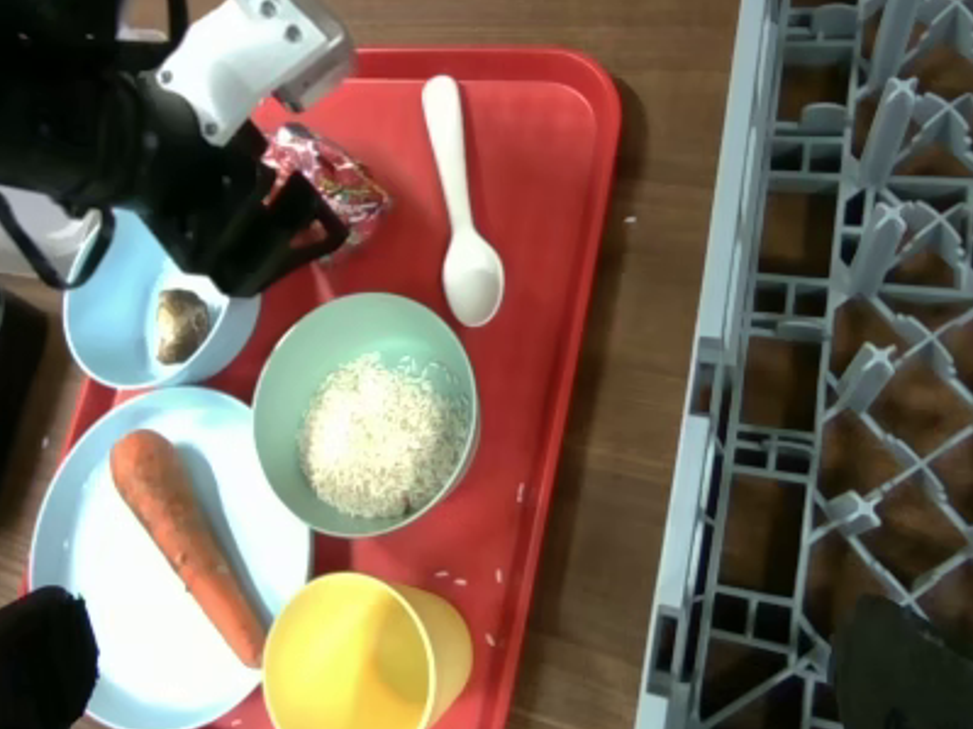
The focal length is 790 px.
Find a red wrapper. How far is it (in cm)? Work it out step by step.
Position in the image: (337, 167)
Edge pixels: (281, 128), (367, 237)
Size in pixels = √((367 - 281)² + (237 - 128)²) = 139 px
Real size ≈ 7.8 cm
Distance from the camera = focal length · real size / size in pixels = 790 · 7.8 / 139 = 44.3 cm
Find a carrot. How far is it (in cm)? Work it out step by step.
Position in the image: (149, 471)
Edge pixels: (129, 434), (241, 659)
Size in pixels = √((241 - 129)² + (659 - 434)²) = 251 px
Real size ≈ 13.4 cm
Distance from the camera = focal length · real size / size in pixels = 790 · 13.4 / 251 = 42.2 cm
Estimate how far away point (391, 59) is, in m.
0.474
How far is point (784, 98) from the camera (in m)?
0.395
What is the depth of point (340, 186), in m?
0.434
